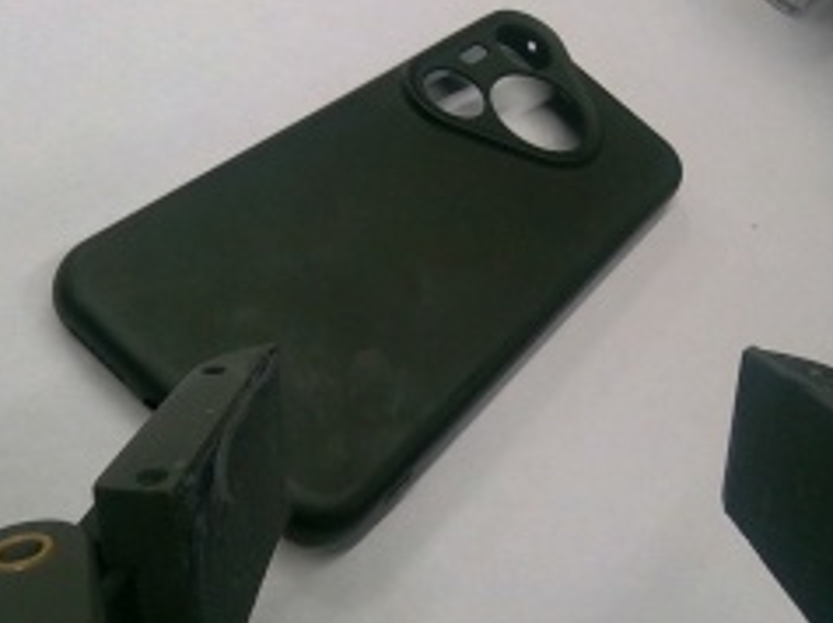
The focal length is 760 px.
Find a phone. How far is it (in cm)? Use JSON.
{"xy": [390, 243], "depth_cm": 17.2}
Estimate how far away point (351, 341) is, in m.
0.157
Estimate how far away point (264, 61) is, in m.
0.200
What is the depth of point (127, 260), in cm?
14.9
